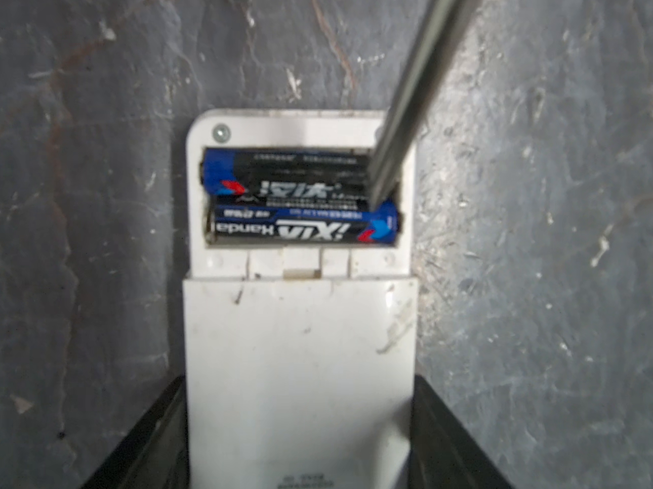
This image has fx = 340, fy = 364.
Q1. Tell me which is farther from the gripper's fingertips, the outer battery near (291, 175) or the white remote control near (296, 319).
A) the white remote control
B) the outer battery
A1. B

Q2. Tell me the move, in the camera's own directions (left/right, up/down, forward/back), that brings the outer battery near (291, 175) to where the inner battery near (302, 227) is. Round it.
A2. right by 0.00m, then down by 0.01m, then forward by 0.00m

